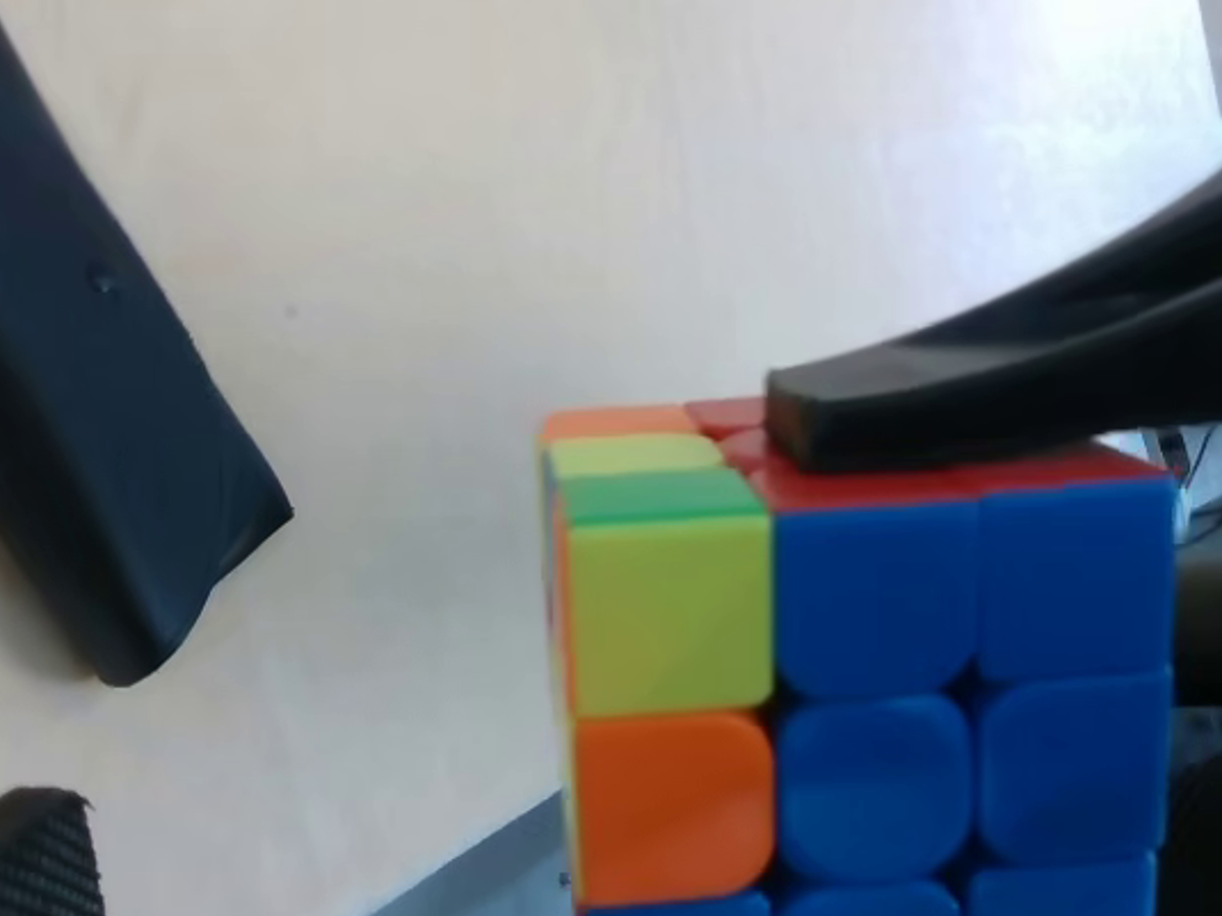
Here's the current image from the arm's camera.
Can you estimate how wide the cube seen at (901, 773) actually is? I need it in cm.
It's about 1.8 cm across.
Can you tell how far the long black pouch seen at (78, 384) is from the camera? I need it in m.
The long black pouch seen at (78, 384) sits about 0.338 m away.
